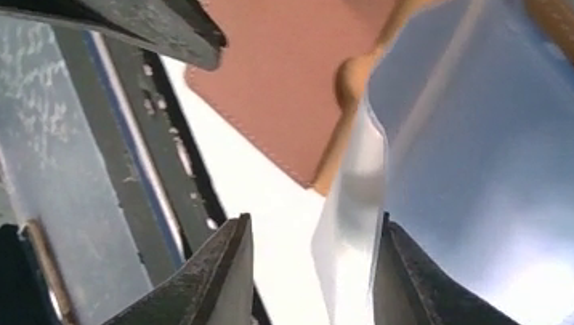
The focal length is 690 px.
Prompt: how far away is the spot at pixel [493, 74] from the camera in this shot
(A) 33 cm
(B) 14 cm
(C) 22 cm
(D) 10 cm
Response: (B) 14 cm

Prompt: Camera-to-spot at pixel [441, 8] range?
(A) 7 cm
(B) 10 cm
(C) 15 cm
(D) 23 cm
Response: (C) 15 cm

Prompt: distance from the spot at pixel [493, 74] to the spot at pixel [476, 258]?
(A) 4 cm
(B) 7 cm
(C) 11 cm
Response: (A) 4 cm

Prompt: Could you estimate how far the spot at pixel [21, 71] is from the camera?
(A) 26 cm
(B) 56 cm
(C) 5 cm
(D) 12 cm
Response: (B) 56 cm

Prompt: which of the spot at pixel [109, 207] and the spot at pixel [12, 186] does the camera see from farther away
(A) the spot at pixel [12, 186]
(B) the spot at pixel [109, 207]
Response: (A) the spot at pixel [12, 186]

Prompt: Estimate how far from the lens the spot at pixel [467, 280] is.
(A) 16 cm
(B) 8 cm
Response: (A) 16 cm

